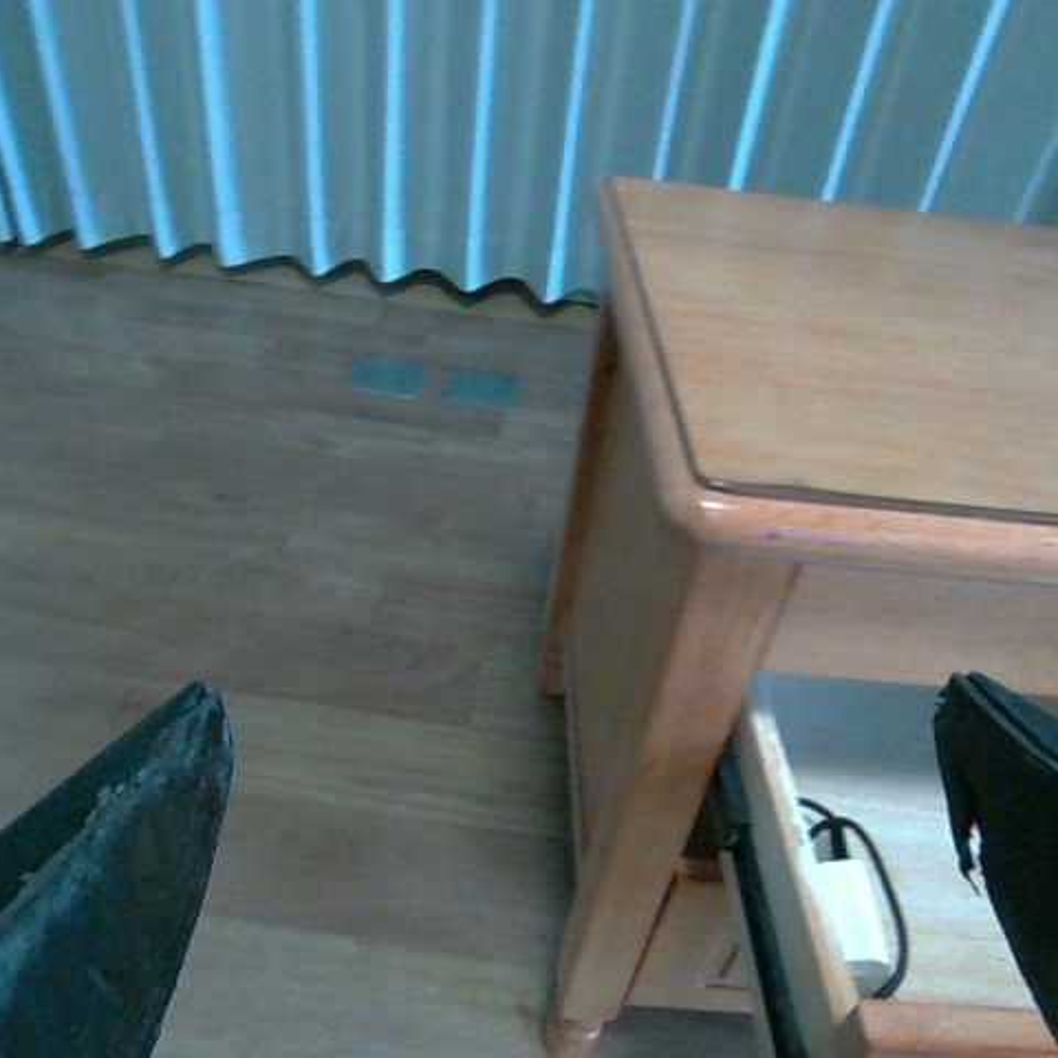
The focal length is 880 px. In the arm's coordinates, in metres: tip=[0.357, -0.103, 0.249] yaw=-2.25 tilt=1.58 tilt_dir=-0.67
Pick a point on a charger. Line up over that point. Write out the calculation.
Charger: pixel (858, 929)
Going straight down, the gripper lands: below the picture
Error right in the picture ≈ 0.165 m
Error up in the picture ≈ 0.152 m
Picture right, in the arm's axes = (cos(yaw), sin(yaw)) = (cos(-2.25), sin(-2.25)) = (-0.628, -0.778)
Picture up, in the arm's axes = (-sin(yaw), cos(yaw)) = (0.778, -0.628)
Move = error right * picture right + error up * picture up = 0.165 * (-0.628, -0.778) + 0.152 * (0.778, -0.628) = (0.015, -0.224) m
Target = tip + move = (0.357, -0.103) + (0.015, -0.224) = (0.372, -0.327) m
Length of the move = sqrt(0.015^2 + (-0.224)^2) = 0.225 m
Lined up before the move (within 0.02 m)? 0.225 >= 0.02, so no
